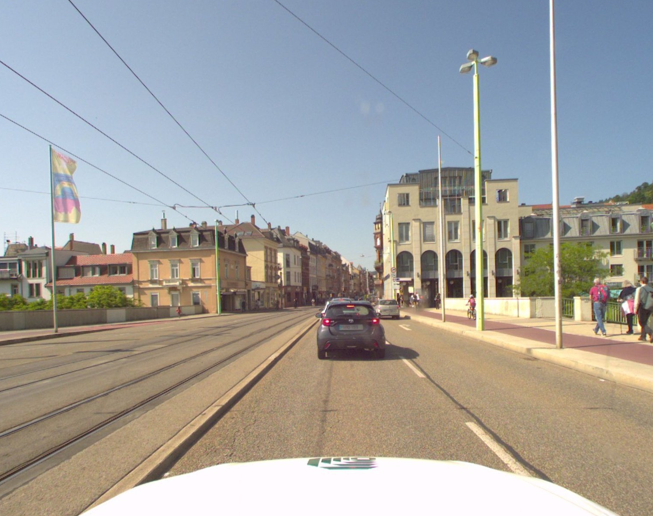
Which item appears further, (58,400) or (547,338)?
(547,338)

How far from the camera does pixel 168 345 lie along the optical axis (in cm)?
1425

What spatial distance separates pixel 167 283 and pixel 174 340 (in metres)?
38.9

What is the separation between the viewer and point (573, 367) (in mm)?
8526

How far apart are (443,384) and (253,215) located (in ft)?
240

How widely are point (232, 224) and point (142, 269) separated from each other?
1076 inches

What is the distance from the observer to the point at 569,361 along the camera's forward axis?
8.72 metres

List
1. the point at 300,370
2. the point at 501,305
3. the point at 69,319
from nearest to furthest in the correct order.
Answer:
the point at 300,370, the point at 501,305, the point at 69,319

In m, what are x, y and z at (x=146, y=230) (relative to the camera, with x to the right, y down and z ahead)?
(-24.17, -3.49, 57.59)

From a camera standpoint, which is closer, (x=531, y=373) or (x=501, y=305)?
(x=531, y=373)

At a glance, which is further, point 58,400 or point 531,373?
point 531,373

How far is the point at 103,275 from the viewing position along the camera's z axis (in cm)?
5597

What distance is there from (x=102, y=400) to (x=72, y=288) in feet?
189

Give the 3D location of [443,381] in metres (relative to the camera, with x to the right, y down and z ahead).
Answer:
(2.09, 2.19, 7.32)

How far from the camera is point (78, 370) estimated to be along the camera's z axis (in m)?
9.16

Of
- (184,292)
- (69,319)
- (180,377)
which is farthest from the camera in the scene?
(184,292)

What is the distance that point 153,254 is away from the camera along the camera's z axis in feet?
177

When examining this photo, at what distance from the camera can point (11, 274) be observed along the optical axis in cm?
5694

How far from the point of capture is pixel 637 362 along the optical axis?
25.6ft

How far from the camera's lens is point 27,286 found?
56.4 metres

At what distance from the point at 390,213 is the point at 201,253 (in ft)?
77.9

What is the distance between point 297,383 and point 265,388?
621 millimetres

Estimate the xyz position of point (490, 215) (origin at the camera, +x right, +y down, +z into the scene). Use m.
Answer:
(18.93, -4.70, 48.72)
